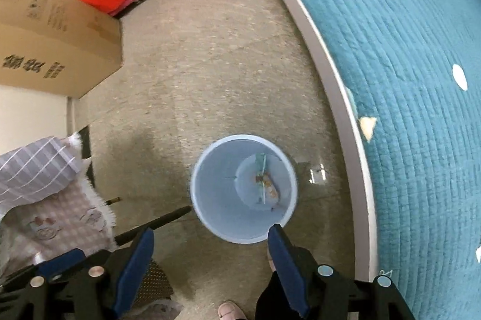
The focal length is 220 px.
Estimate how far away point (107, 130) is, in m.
1.03
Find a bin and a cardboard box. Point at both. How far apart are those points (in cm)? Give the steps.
Bin: pixel (213, 188), depth ≈ 60.2 cm
Cardboard box: pixel (44, 51), depth ≈ 62.7 cm
Difference in the image plane ≈ 94.4 cm
Depth difference = 62.7 − 60.2 = 2.5 cm
Total distance = √(difference in the image plane² + depth difference²) = √(94.4² + 2.5²) = 94.4 cm
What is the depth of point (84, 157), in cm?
112.6
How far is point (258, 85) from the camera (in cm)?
70.7
